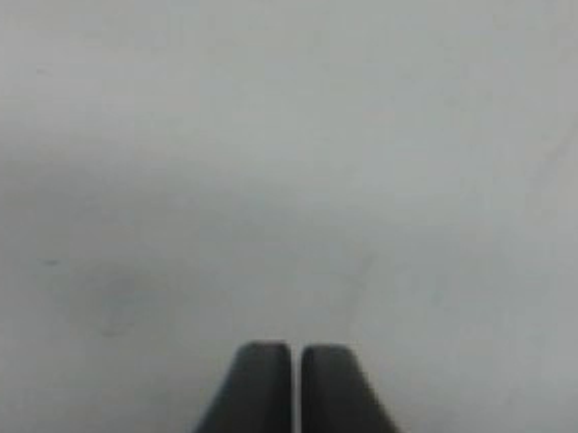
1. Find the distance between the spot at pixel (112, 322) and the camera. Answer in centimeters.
23 centimeters.
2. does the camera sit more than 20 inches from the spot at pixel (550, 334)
No.
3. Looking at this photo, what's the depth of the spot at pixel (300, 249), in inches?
9 inches.
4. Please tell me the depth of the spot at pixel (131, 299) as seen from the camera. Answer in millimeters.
230 millimeters.
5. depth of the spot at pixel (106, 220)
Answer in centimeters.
22 centimeters.
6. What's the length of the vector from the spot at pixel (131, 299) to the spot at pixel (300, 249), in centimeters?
4 centimeters.
